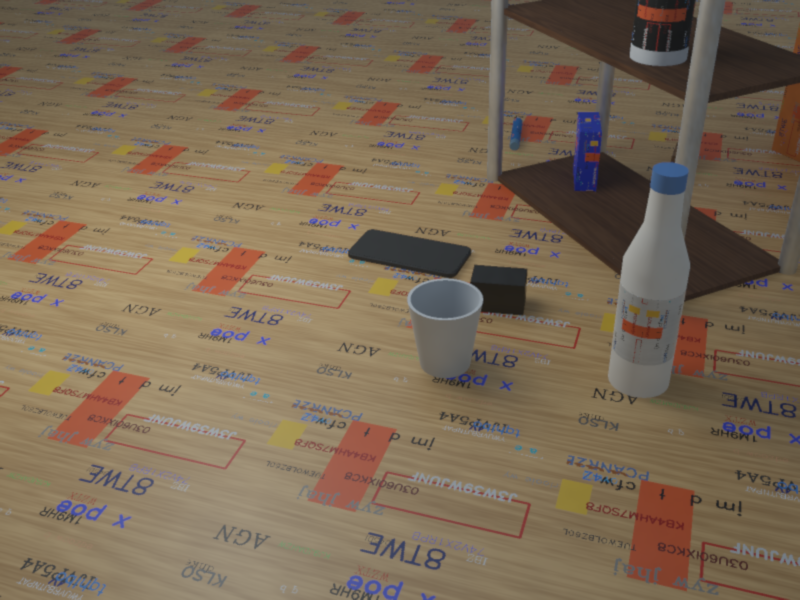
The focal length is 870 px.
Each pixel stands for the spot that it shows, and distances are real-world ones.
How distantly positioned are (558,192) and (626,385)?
17.00 inches

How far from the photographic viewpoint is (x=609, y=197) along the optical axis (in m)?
1.200

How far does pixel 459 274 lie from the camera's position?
3.472ft

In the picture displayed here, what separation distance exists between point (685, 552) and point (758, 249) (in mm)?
507

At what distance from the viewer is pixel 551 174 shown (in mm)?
1267

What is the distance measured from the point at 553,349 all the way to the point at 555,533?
255mm

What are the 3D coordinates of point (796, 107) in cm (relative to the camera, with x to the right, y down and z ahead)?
(58.0, -28.2, 127.2)

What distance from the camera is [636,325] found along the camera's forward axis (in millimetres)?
815

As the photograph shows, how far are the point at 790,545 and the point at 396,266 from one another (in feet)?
1.791

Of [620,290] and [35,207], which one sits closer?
[620,290]

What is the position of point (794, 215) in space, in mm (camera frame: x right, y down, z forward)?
(453, -97, 998)

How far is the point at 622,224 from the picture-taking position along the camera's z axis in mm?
1135

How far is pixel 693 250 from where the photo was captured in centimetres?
107.4

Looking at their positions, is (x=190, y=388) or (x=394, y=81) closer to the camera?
(x=190, y=388)

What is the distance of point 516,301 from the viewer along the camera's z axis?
38.23 inches

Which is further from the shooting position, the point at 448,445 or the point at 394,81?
the point at 394,81

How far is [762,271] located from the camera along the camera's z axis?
3.376 feet
